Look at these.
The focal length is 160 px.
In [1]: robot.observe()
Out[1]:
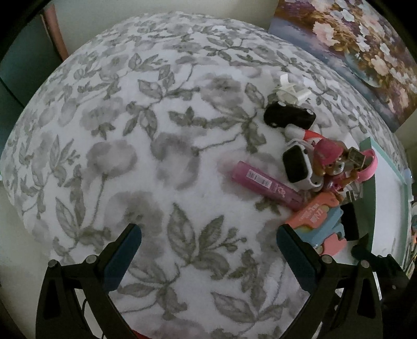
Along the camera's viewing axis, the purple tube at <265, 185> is 147 mm out.
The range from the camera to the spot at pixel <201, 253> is 135 mm.
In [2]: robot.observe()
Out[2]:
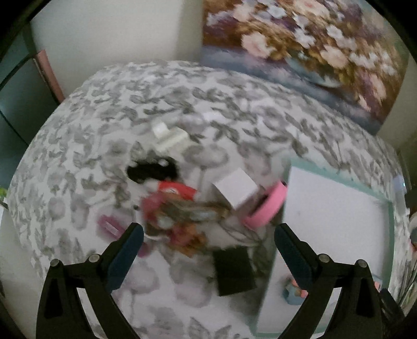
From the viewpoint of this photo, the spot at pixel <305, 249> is 72 mm away.
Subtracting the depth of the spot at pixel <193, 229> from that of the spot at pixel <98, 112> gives 160 mm.
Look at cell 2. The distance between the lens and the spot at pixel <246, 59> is 323 mm.
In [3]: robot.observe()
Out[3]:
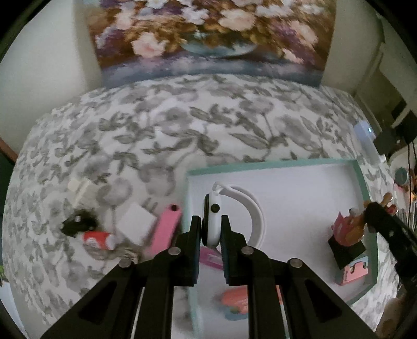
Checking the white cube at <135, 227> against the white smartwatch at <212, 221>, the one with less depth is the white smartwatch.
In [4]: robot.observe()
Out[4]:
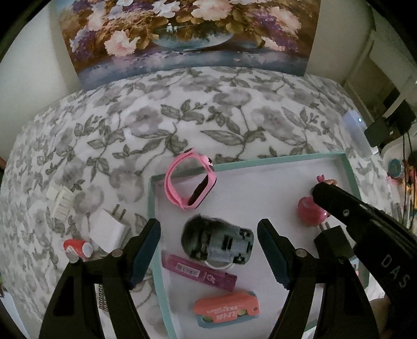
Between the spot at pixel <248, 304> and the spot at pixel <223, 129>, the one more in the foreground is the spot at pixel <248, 304>.
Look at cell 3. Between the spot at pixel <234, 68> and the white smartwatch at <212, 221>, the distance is 359 mm.
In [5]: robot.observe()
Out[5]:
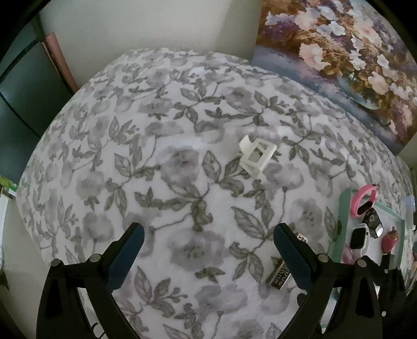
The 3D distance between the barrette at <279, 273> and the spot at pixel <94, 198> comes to 290 mm.
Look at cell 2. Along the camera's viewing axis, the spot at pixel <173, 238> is 159 mm out.
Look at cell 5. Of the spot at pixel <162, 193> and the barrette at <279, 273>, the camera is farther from the spot at pixel <162, 193>.
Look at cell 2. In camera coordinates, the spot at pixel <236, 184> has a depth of 188 mm.
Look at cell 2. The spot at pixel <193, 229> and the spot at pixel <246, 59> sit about 417 mm from each other.
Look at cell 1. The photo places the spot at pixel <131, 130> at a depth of 162 mm.
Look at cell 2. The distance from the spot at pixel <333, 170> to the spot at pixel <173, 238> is 280 mm.
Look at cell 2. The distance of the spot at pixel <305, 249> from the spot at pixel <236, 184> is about 122 mm.
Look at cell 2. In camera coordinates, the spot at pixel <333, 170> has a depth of 221 mm.
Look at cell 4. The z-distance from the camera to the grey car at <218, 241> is 119 mm.
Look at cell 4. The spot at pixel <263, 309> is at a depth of 138 mm.
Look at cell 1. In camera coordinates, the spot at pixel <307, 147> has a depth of 155 mm.
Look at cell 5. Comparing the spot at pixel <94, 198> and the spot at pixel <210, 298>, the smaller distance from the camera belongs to the spot at pixel <210, 298>.
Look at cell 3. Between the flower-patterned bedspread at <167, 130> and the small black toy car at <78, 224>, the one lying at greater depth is the flower-patterned bedspread.
